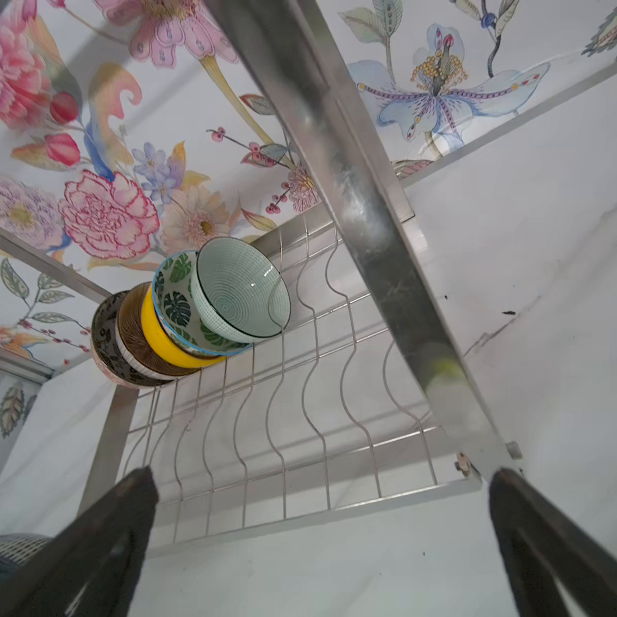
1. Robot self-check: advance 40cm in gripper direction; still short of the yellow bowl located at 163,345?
No.
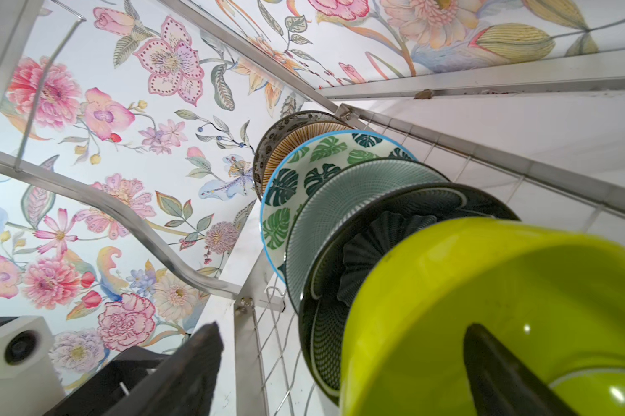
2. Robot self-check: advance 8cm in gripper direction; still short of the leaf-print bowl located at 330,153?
Yes.
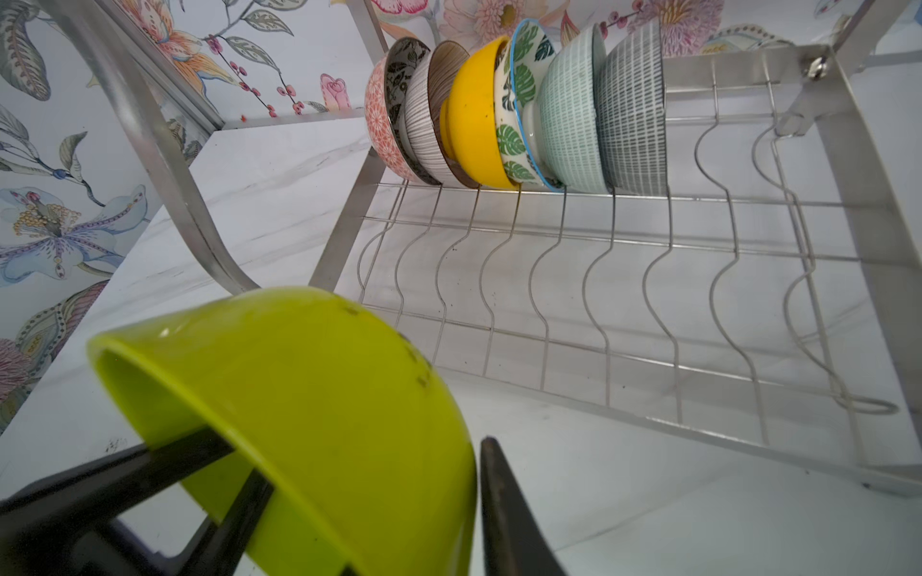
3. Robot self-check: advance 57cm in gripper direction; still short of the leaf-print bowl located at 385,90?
No.
